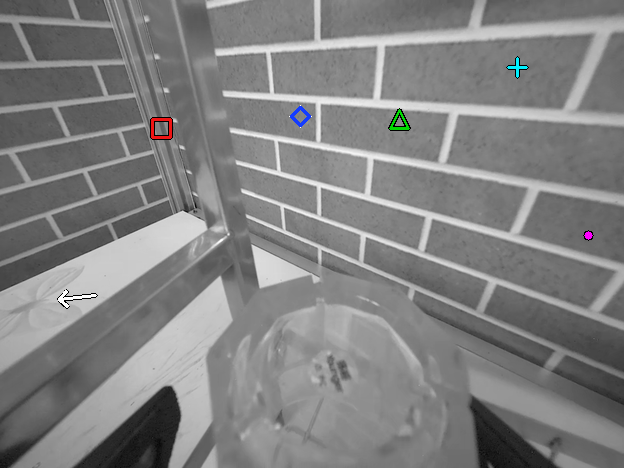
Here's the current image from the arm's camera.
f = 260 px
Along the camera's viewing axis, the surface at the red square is 0.433 metres out.
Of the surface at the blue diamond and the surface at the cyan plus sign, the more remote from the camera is the surface at the blue diamond.
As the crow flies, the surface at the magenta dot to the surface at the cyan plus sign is 0.115 metres.
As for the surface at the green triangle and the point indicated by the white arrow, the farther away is the point indicated by the white arrow.
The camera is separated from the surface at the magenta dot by 0.184 metres.
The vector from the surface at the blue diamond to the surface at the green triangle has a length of 0.107 metres.
